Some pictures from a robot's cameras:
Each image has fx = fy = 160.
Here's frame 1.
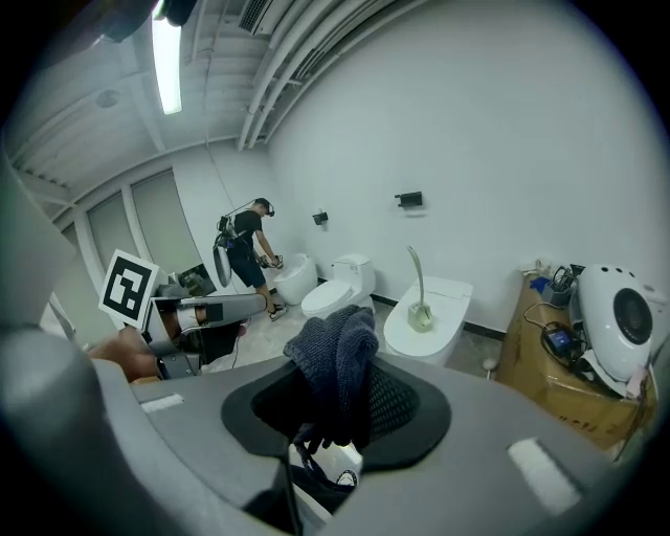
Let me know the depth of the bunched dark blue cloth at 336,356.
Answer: 0.09 metres
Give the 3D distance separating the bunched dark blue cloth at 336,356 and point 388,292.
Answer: 1.69 metres
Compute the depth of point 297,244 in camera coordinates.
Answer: 2.86 metres
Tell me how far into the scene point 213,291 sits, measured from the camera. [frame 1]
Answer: 2.25 metres
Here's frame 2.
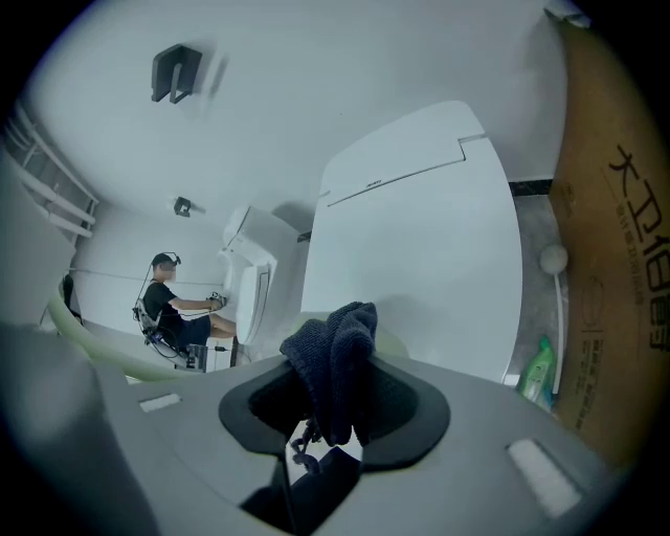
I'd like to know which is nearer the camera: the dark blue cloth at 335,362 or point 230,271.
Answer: the dark blue cloth at 335,362
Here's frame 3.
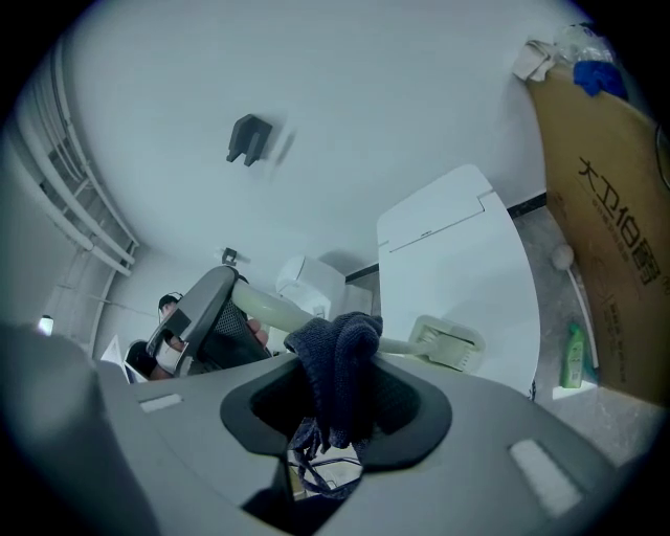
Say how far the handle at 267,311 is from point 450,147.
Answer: 0.71 metres
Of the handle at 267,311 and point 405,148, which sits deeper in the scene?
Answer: point 405,148
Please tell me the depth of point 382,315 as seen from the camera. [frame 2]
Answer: 0.22 metres
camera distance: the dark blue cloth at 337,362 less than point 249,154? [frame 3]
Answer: yes
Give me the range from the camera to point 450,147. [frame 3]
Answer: 0.39 metres
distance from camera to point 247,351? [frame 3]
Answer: 0.13 metres
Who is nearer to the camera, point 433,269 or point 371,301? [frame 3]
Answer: point 433,269
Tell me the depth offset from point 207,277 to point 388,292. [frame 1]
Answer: -0.50 metres
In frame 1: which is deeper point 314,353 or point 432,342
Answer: point 432,342
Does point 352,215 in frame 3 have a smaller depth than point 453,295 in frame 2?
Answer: no
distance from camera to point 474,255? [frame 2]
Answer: 0.15 metres
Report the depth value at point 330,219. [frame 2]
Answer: 0.36 metres
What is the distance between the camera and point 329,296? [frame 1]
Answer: 1.35 metres
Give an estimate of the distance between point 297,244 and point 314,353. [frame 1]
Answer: 2.92 metres
